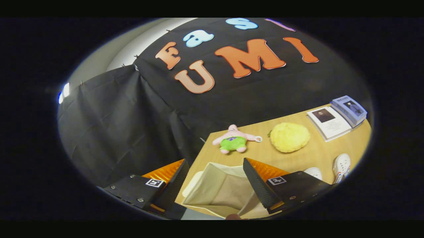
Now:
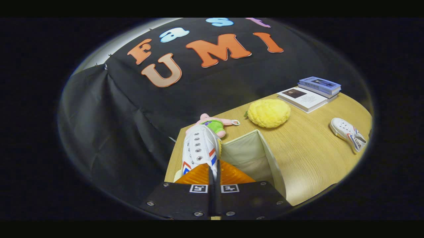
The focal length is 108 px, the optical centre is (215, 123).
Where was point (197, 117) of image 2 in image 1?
[227, 123]
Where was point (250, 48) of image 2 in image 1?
[284, 56]
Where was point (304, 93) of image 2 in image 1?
[332, 117]
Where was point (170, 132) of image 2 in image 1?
[201, 134]
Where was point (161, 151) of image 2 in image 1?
[189, 149]
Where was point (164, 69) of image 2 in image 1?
[197, 76]
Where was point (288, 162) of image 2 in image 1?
hidden
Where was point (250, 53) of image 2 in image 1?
[284, 63]
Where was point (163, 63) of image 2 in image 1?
[195, 71]
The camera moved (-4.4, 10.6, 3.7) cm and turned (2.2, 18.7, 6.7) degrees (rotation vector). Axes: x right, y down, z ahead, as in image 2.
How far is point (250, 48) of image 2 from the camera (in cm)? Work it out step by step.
In image 1: (284, 56)
Lens distortion: too large to triangulate
Depth ≈ 54.4 cm
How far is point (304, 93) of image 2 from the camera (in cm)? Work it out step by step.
In image 1: (332, 117)
Lens distortion: too large to triangulate
Depth ≈ 42.9 cm
